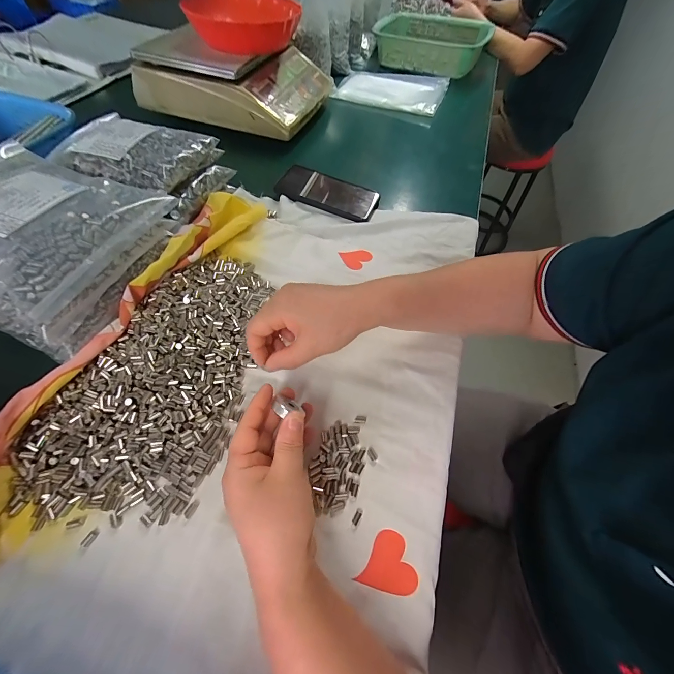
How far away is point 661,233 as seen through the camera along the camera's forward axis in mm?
218

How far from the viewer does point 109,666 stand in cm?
20.9

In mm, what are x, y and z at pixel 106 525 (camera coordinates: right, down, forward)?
(-188, 154, 257)

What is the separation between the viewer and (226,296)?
1.259 ft

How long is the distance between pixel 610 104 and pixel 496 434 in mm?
1296

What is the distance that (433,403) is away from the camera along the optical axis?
0.331 metres

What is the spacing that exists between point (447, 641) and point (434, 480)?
214 mm

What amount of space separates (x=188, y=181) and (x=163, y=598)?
457 mm

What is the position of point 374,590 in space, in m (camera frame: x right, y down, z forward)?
(0.029, 0.195, 0.242)

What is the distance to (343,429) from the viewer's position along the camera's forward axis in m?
0.310

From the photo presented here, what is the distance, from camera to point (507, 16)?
42.13 inches

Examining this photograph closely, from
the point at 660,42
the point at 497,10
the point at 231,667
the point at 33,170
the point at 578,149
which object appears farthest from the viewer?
the point at 578,149

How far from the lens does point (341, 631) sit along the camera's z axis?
194 millimetres

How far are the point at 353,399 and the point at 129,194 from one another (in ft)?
1.080

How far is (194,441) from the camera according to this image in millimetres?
292

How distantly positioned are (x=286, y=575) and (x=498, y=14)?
164.9 cm

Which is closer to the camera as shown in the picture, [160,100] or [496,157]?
[160,100]

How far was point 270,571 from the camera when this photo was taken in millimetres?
198

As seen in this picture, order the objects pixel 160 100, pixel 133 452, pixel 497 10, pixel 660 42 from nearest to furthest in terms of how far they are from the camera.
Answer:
pixel 133 452
pixel 160 100
pixel 660 42
pixel 497 10

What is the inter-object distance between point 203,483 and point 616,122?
5.416 feet

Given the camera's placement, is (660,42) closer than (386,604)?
No

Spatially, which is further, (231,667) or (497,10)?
(497,10)

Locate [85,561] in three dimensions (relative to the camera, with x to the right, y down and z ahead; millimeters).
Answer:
(-193, 173, 242)
